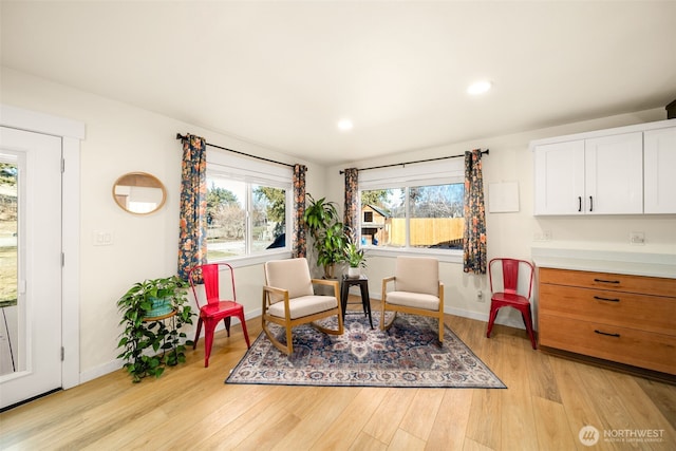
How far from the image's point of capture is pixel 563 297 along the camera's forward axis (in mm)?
2422

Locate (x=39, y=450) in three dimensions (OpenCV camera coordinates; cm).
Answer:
(-175, 132, 148)

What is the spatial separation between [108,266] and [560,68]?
399 centimetres

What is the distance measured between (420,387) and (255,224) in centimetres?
288

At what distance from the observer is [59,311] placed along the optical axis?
6.63ft

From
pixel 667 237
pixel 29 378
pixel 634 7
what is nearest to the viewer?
pixel 634 7

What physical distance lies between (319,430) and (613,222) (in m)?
3.52

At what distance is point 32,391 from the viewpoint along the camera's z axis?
6.24 feet

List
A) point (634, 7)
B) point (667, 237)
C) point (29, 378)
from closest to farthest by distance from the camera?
point (634, 7) < point (29, 378) < point (667, 237)

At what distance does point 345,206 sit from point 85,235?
3270 mm

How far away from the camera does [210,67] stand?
1.82m

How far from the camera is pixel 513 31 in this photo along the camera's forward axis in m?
1.48

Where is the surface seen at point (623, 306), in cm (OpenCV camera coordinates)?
(246, 70, 218)

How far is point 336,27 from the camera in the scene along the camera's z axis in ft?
4.79

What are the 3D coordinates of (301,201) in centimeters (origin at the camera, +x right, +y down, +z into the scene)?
(-60, -40, 418)

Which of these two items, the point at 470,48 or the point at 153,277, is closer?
the point at 470,48

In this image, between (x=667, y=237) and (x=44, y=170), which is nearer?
(x=44, y=170)

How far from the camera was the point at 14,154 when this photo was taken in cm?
185

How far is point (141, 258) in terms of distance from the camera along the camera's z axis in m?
2.47

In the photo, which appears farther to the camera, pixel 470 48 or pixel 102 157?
pixel 102 157

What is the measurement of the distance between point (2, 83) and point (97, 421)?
8.01 ft

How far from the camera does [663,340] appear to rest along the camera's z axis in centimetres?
204

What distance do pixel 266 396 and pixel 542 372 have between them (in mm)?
2344
